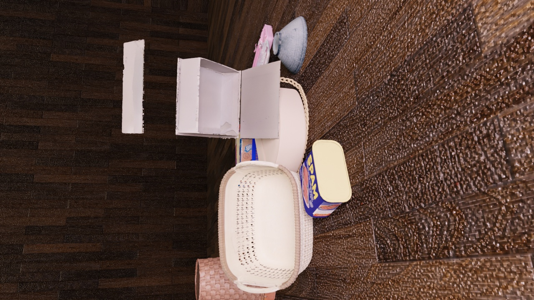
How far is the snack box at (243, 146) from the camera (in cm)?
131.1
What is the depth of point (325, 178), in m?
0.656
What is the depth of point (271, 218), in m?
0.709
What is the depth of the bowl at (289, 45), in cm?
92.6
